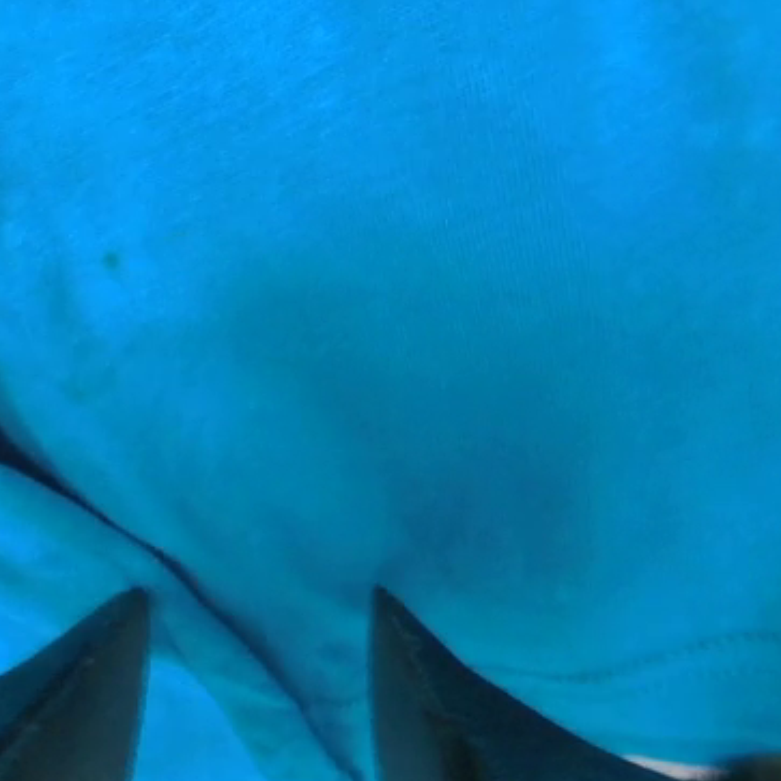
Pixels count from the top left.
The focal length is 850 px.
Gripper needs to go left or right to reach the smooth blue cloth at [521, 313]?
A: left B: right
B

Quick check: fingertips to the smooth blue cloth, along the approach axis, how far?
0.8 cm.

